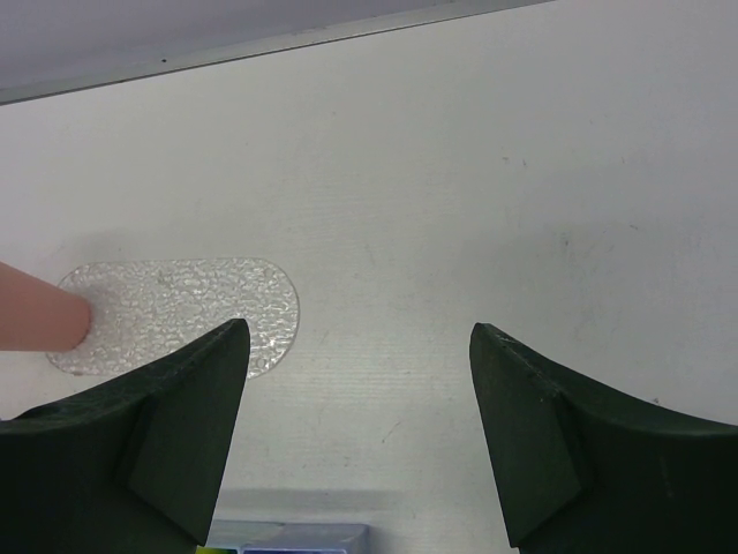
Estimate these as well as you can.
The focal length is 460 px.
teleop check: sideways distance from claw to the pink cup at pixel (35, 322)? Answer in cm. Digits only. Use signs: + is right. -29.6
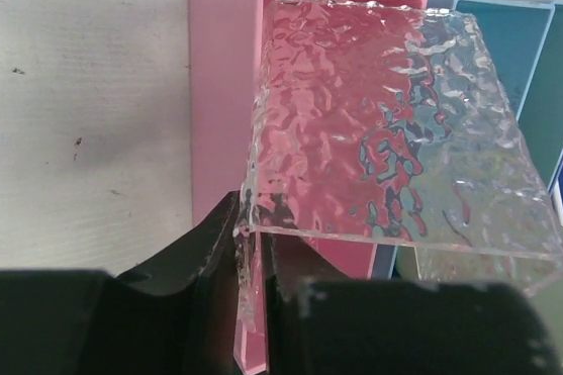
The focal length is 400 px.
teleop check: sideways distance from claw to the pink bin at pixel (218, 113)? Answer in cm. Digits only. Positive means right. -1.5
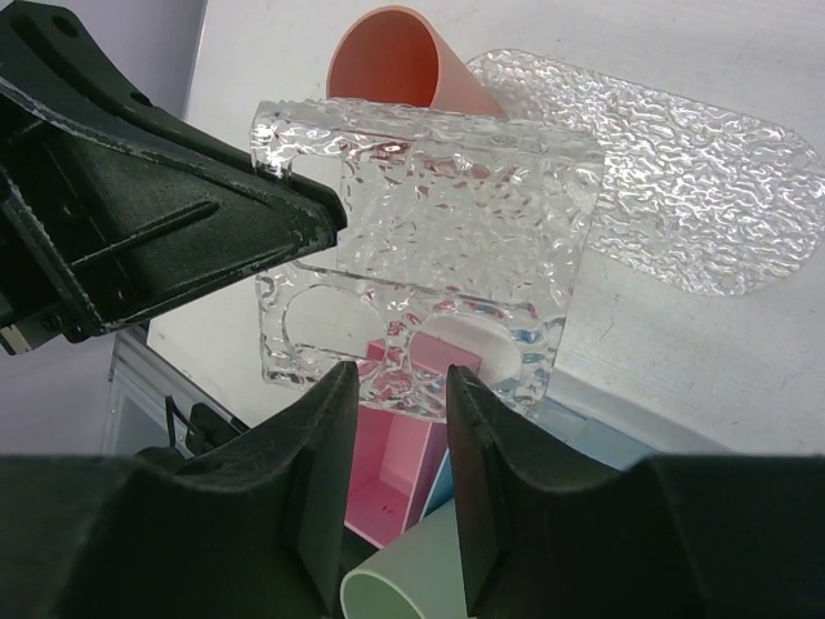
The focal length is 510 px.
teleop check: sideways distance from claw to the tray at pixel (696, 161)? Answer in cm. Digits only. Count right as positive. 19.8
